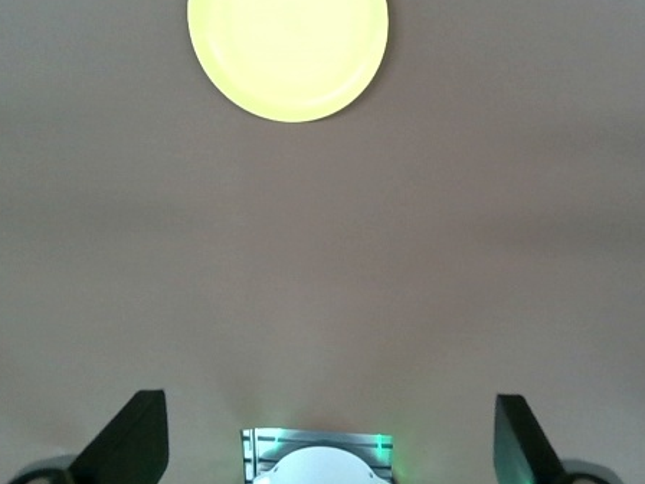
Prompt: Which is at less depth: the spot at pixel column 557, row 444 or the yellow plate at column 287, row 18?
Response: the yellow plate at column 287, row 18

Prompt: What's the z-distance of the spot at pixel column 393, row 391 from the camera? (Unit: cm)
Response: ~69.6 centimetres

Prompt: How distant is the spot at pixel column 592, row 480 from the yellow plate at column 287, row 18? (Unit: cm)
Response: ~49.2 centimetres

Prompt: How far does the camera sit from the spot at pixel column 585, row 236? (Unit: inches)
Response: ~22.8 inches

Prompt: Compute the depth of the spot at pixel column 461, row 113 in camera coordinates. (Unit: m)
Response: ~0.538 metres

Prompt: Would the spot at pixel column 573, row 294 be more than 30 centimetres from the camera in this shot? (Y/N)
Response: Y

